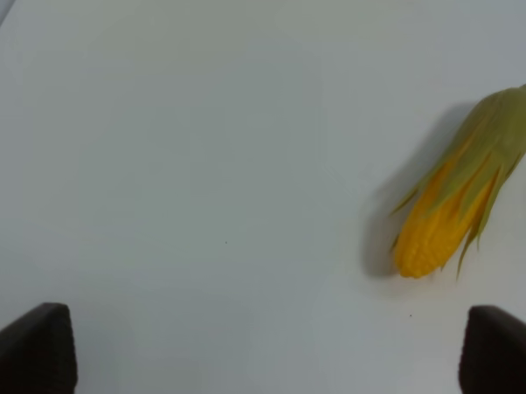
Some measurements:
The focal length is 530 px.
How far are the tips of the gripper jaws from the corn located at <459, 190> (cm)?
~27.3 centimeters

